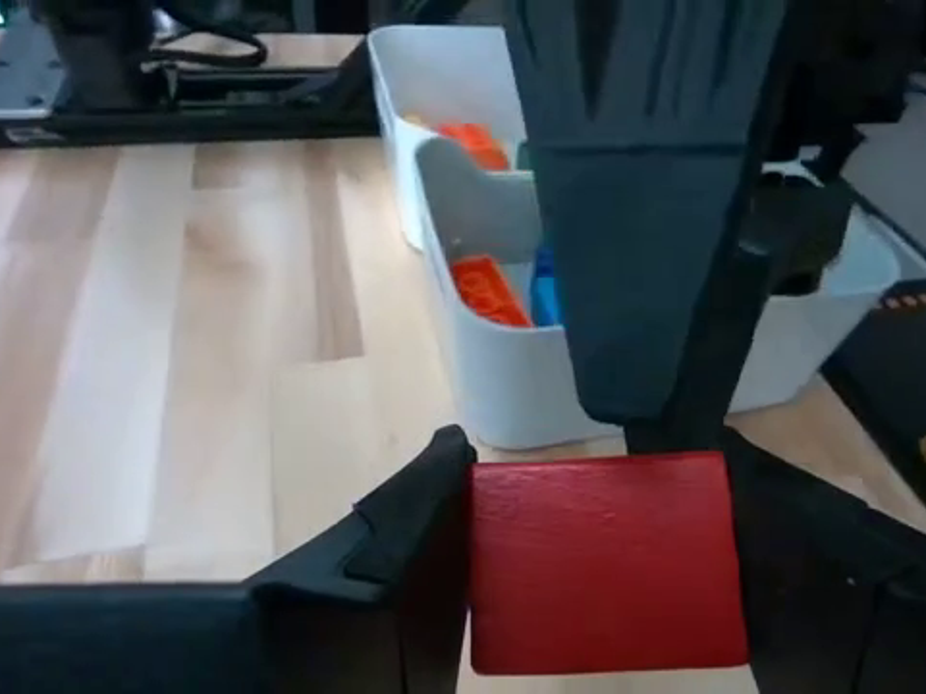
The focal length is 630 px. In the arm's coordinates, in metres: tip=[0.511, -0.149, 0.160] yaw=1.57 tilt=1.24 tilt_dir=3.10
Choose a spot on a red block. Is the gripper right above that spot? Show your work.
Red block: at (610, 561)
Where the gripper would land: (586, 461)
Gap right in the image ≈ 0.000 m
Gap up in the image ≈ -0.027 m
Image right, in the arm's axes = (cos(yaw), sin(yaw)) = (cos(1.57), sin(1.57)) = (0.001, 1.000)
Image up, in the arm's axes = (-sin(yaw), cos(yaw)) = (-1.000, 0.001)
Move = gap right × image right + gap up × image up = 0.000 × (0.001, 1.000) + (-0.027) × (-1.000, 0.001) = (0.027, 0.000) m
Goal = tip + move = (0.511, -0.149) + (0.027, 0.000) = (0.538, -0.149) m
Length of the move = √(0.027² + 0.000²) = 0.027 m
Lined up (within 0.02 m)? 0.027 ≥ 0.02, so no
